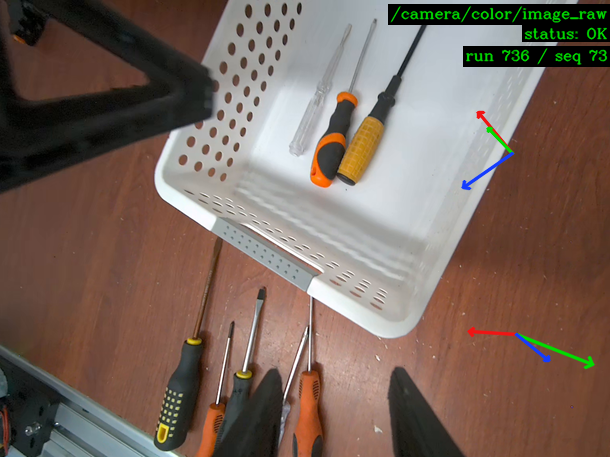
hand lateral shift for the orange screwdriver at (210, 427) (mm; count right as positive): -116
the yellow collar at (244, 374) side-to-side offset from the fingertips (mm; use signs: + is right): -84
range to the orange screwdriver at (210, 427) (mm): 249
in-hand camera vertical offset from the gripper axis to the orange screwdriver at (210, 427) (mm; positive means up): -177
